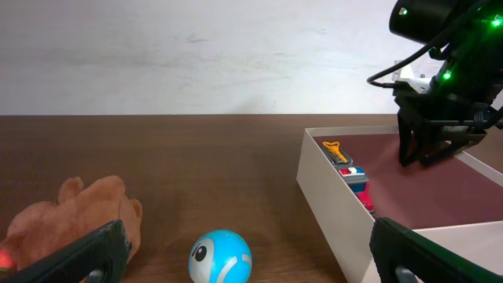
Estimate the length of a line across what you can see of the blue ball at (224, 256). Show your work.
Real span ≈ 5.5 cm
Opposite edges: (189, 256), (251, 256)
Span in pixels = 251 - 189 = 62 px
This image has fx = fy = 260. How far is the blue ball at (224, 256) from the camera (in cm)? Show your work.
Distance from the camera = focal length · real span / span in pixels = 260 · 5.5 / 62 = 23.1 cm
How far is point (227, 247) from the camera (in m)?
0.226
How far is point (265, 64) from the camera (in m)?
0.575
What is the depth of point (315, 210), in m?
0.341
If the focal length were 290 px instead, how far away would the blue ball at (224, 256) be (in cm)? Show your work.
Distance from the camera = focal length · real span / span in pixels = 290 · 5.5 / 62 = 25.7 cm
